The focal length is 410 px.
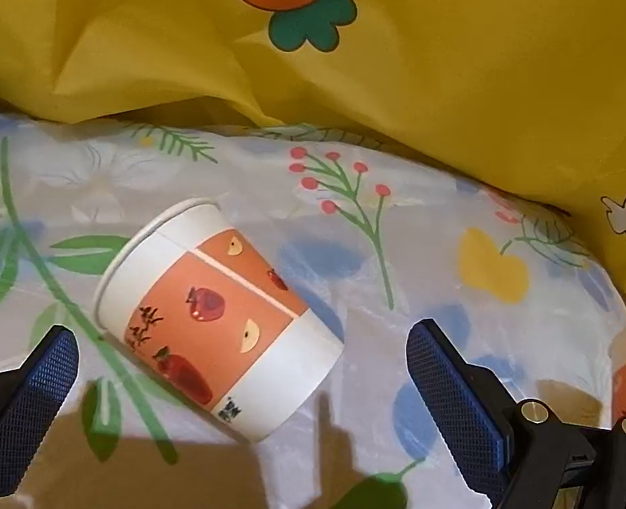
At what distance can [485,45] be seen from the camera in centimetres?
22.2

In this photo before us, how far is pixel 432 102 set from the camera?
0.885 feet

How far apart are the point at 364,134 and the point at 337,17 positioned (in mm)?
92

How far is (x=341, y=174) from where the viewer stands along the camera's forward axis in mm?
278

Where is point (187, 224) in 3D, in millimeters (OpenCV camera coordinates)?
(-44, -11, 141)

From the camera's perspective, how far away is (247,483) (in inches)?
5.81

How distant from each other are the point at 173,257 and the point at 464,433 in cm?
10.5

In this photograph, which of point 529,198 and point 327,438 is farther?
point 529,198

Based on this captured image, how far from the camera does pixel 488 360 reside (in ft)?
0.732

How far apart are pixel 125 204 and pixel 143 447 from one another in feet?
0.450

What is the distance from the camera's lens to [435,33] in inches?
9.26

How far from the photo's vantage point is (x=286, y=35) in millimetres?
270

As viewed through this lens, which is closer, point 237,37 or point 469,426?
point 469,426

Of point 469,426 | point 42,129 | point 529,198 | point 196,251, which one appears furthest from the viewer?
point 529,198

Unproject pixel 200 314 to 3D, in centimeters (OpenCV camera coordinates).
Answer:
(-3.7, 2.0, 13.0)

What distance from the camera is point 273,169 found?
10.63 inches

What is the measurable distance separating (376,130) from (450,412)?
0.249m

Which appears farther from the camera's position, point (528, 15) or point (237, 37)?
point (237, 37)

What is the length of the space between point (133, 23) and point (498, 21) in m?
0.232

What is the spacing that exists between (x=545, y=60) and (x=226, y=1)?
0.221 m

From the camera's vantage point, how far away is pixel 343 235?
0.813 feet

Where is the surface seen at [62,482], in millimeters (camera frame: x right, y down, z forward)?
(-91, 93, 119)

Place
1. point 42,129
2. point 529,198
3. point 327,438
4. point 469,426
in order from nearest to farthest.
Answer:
point 469,426, point 327,438, point 42,129, point 529,198
